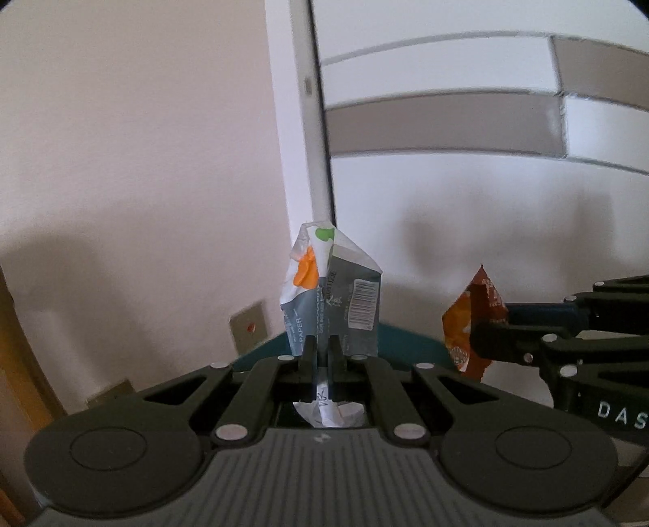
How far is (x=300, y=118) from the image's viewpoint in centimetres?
57.3

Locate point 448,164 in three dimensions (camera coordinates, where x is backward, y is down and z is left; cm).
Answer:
(-49.9, -19.8, -22.2)

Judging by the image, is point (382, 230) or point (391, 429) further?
point (382, 230)

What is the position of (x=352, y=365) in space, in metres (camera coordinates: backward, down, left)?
(-0.103, 0.033, -0.009)

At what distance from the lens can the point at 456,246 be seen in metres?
0.538

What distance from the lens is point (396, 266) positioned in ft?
2.057

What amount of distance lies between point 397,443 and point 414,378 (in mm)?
34

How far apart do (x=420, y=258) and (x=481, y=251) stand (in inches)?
4.95

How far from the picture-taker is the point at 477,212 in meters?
0.495

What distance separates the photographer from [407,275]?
61.7 centimetres

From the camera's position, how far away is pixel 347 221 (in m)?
0.664

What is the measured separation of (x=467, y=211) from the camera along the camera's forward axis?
0.507m

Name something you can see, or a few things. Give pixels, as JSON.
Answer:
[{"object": "crumpled paper wrapper", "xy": [334, 296]}, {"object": "teal bin", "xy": [406, 345]}]

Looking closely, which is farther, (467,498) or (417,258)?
(417,258)

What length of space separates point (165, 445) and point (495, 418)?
7.8cm

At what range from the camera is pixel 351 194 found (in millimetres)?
637

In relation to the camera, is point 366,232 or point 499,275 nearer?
point 499,275

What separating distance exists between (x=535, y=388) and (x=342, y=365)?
60.4cm
